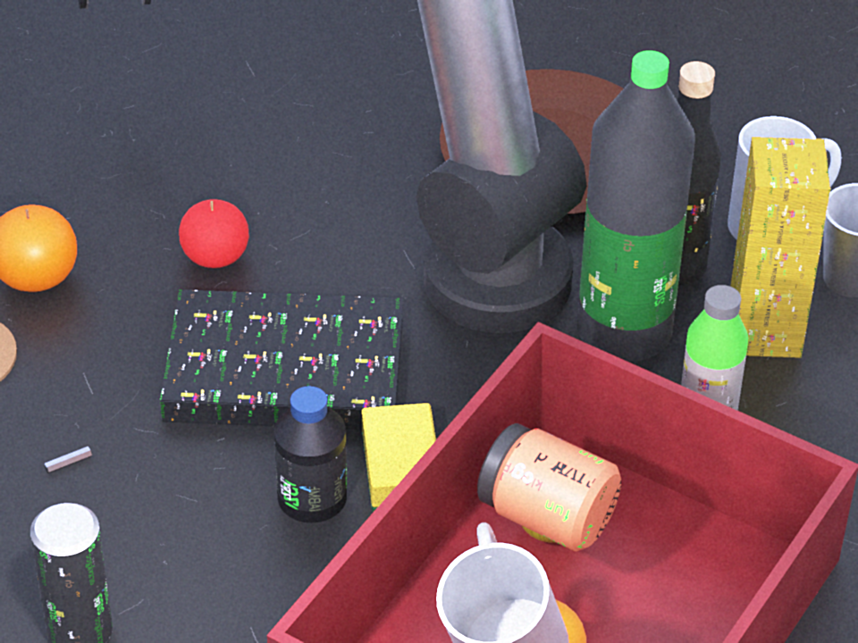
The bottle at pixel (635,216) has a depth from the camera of 2.02 metres.
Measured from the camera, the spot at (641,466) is 2.04 metres away.
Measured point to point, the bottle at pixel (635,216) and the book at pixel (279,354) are 0.34 metres apart.
